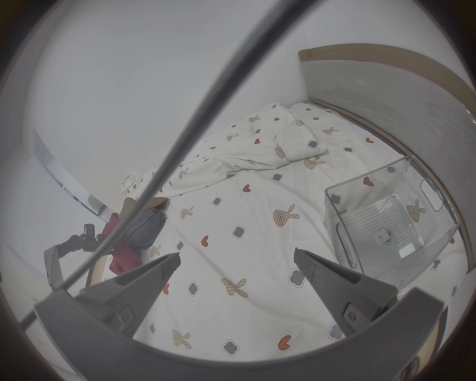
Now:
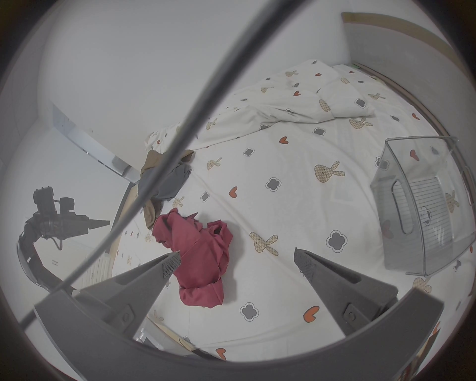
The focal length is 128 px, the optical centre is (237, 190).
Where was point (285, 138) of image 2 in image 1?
[247, 186]
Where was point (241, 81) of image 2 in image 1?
[210, 129]
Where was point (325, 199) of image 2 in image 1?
[284, 241]
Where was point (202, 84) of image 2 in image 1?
[175, 131]
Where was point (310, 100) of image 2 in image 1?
[267, 148]
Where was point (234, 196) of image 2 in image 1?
[206, 244]
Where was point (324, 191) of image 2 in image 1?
[282, 234]
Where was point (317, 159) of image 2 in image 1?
[275, 204]
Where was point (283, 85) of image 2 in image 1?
[246, 132]
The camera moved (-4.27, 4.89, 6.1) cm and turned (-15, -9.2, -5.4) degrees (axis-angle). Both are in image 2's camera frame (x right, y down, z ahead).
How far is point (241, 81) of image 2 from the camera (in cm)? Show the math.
Same point in image 1: (210, 129)
Lens distortion: too large to triangulate
Depth ≈ 77.7 cm
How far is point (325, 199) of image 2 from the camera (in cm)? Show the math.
Same point in image 1: (284, 241)
Lens distortion: too large to triangulate
Depth ≈ 28.6 cm
